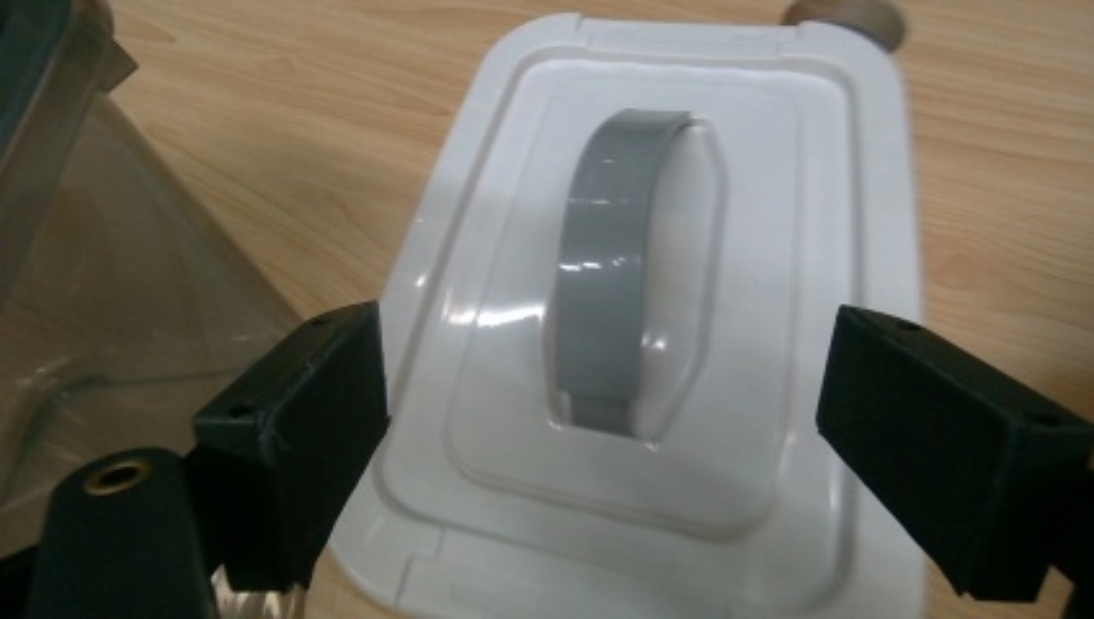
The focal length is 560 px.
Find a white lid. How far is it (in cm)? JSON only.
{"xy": [522, 514], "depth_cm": 16.8}
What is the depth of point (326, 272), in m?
0.218
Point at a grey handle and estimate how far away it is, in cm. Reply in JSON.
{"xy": [602, 251], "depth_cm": 15.1}
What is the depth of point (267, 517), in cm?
6.6
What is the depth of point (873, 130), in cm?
20.1
